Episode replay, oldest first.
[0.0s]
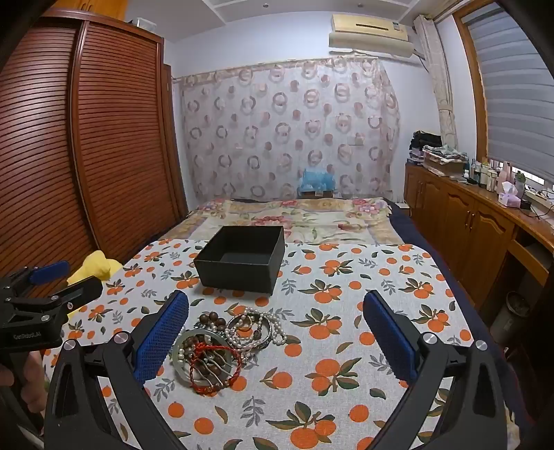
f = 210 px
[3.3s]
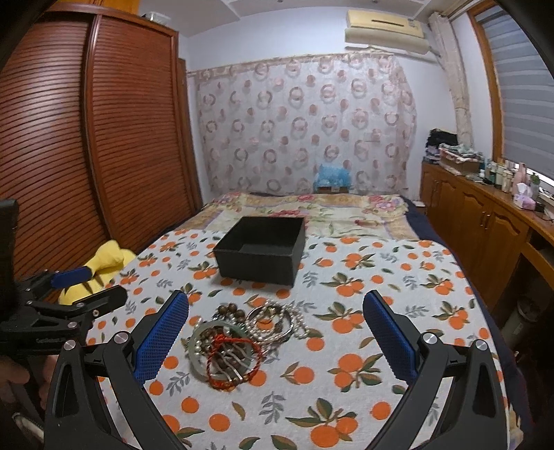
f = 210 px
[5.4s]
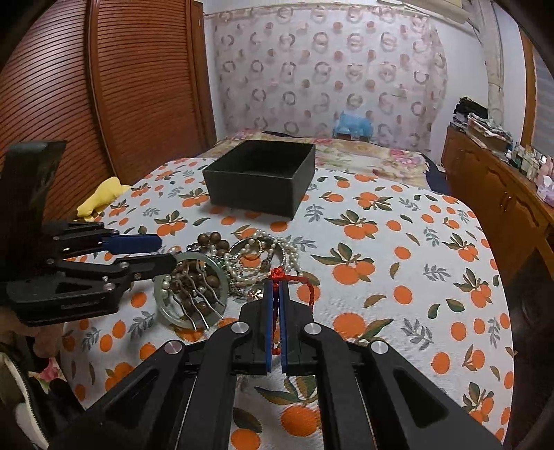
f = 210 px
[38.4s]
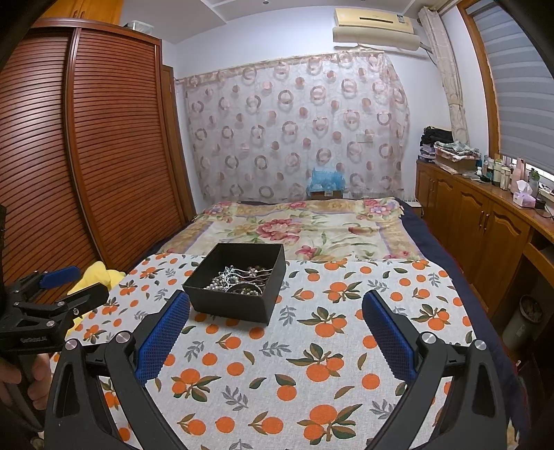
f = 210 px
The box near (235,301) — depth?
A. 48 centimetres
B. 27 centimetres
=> B. 27 centimetres
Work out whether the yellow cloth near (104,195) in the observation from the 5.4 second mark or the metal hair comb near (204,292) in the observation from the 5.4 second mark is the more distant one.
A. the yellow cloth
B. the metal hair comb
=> A. the yellow cloth
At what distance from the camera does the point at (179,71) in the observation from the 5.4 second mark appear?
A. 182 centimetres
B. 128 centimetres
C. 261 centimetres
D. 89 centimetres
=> D. 89 centimetres
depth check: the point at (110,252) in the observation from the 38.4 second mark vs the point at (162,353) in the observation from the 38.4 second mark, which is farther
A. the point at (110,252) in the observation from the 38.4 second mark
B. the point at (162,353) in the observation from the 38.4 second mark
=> A. the point at (110,252) in the observation from the 38.4 second mark
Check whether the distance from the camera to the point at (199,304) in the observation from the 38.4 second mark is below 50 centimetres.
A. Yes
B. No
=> A. Yes
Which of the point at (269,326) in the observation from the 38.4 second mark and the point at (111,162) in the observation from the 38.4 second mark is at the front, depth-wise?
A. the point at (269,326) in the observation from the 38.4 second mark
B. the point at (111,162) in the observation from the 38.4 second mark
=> A. the point at (269,326) in the observation from the 38.4 second mark
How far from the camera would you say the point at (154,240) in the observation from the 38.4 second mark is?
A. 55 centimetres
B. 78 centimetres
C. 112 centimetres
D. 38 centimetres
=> C. 112 centimetres
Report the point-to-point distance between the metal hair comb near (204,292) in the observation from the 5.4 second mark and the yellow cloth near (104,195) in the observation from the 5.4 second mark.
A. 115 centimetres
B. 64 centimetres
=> B. 64 centimetres
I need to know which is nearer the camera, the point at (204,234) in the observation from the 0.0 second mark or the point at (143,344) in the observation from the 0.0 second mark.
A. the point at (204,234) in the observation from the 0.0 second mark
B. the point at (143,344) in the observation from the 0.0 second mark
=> B. the point at (143,344) in the observation from the 0.0 second mark
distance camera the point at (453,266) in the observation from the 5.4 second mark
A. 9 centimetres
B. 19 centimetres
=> B. 19 centimetres
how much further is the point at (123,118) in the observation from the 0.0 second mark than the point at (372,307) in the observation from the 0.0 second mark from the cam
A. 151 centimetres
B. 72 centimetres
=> B. 72 centimetres
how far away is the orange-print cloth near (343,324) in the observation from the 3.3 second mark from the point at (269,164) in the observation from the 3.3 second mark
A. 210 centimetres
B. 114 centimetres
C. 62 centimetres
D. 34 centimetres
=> A. 210 centimetres
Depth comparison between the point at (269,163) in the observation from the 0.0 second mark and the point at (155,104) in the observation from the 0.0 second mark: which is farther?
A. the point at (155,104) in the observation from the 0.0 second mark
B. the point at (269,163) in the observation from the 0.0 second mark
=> B. the point at (269,163) in the observation from the 0.0 second mark
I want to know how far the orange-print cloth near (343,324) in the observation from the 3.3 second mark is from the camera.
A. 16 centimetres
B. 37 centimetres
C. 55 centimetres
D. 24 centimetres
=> D. 24 centimetres
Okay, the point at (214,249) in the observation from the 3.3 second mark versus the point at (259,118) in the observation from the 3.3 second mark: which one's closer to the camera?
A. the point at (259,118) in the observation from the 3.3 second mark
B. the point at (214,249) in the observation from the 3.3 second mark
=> B. the point at (214,249) in the observation from the 3.3 second mark
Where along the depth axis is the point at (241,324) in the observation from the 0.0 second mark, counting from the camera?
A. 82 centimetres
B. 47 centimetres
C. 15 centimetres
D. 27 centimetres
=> D. 27 centimetres
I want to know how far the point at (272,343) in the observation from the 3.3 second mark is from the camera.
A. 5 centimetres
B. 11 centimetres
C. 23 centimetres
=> C. 23 centimetres
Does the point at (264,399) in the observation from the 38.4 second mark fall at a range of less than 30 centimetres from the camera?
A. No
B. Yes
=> B. Yes
